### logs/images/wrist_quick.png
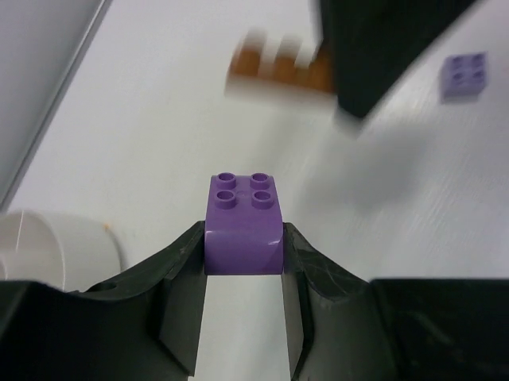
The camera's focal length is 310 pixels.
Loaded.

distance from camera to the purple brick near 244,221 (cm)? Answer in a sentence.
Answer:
The camera is separated from the purple brick near 244,221 by 12.8 centimeters.
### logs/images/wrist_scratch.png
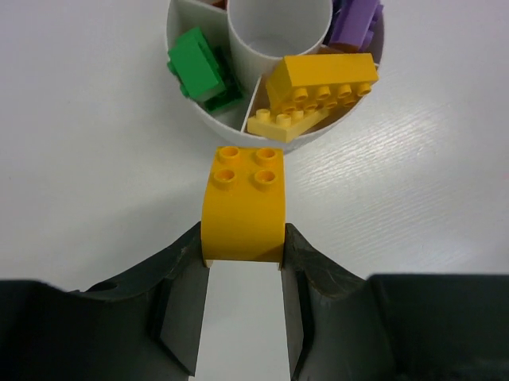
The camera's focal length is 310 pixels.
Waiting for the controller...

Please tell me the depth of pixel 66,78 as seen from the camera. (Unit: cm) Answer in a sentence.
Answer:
From where the picture was taken, pixel 66,78 is about 29.2 centimeters away.
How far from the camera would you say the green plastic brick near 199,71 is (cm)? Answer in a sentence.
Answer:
The estimated depth of the green plastic brick near 199,71 from the camera is 18.9 centimeters.
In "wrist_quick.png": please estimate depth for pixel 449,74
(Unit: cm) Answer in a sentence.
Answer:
The camera is separated from pixel 449,74 by 28.3 centimeters.
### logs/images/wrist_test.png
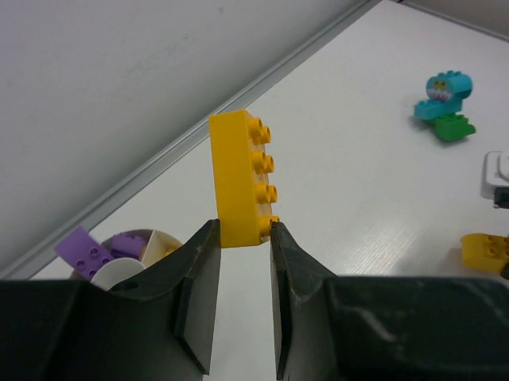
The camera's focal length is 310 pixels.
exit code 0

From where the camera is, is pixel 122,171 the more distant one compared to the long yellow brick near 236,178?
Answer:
yes
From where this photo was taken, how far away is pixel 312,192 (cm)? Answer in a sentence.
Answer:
The depth at pixel 312,192 is 46.5 centimeters.
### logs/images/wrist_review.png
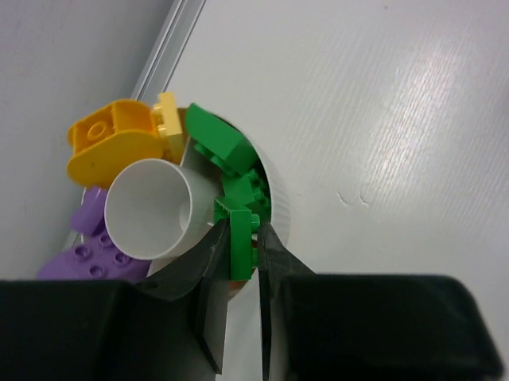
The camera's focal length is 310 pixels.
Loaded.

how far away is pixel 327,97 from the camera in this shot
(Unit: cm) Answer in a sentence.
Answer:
Pixel 327,97 appears at a camera distance of 28.4 centimeters.
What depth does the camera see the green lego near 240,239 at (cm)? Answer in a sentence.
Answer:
Looking through the camera, the green lego near 240,239 is about 13.2 centimeters away.
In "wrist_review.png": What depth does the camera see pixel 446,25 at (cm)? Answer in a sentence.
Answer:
The camera sees pixel 446,25 at a depth of 26.3 centimeters.
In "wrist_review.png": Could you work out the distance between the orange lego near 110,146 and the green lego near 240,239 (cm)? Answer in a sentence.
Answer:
The distance of the orange lego near 110,146 from the green lego near 240,239 is about 10.9 centimeters.
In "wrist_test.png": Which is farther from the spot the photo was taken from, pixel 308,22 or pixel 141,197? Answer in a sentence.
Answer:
Of pixel 308,22 and pixel 141,197, the more remote from the camera is pixel 308,22.
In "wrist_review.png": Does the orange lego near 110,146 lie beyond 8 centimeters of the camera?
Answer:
yes
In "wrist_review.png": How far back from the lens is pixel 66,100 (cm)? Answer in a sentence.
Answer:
The camera is separated from pixel 66,100 by 32.1 centimeters.
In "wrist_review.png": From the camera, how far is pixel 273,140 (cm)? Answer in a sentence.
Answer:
Along the camera's viewing axis, pixel 273,140 is 29.4 centimeters out.
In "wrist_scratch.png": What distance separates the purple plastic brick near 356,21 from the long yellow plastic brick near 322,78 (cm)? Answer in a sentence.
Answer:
The vector from the purple plastic brick near 356,21 to the long yellow plastic brick near 322,78 has a length of 4.1 centimeters.
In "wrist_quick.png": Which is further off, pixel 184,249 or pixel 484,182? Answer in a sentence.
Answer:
From the camera's viewpoint, the farther of pixel 184,249 and pixel 484,182 is pixel 484,182.
